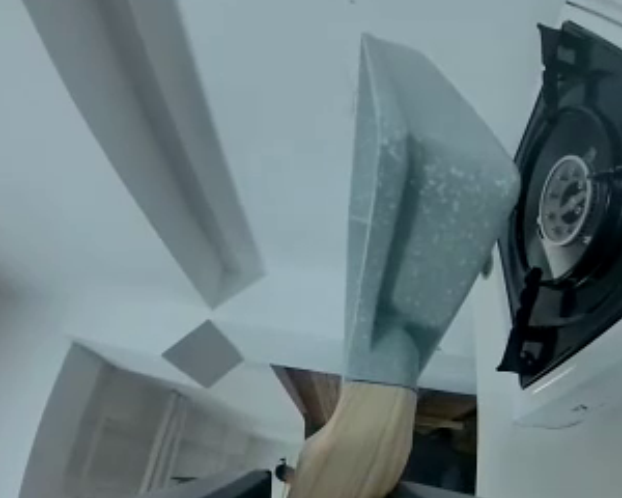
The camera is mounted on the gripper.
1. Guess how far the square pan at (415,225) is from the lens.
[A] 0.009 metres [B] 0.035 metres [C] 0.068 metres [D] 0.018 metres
[C]
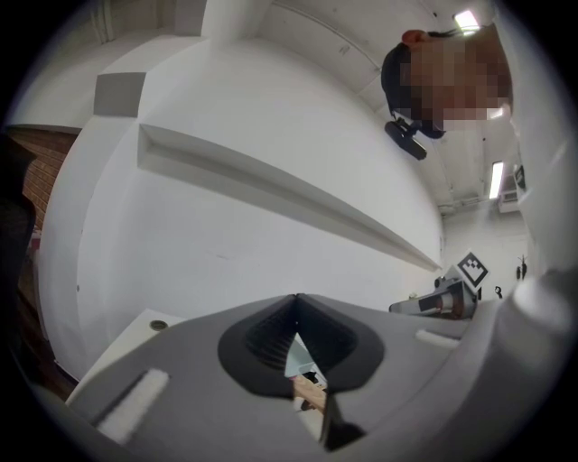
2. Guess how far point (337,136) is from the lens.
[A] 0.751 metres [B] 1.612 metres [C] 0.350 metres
[A]
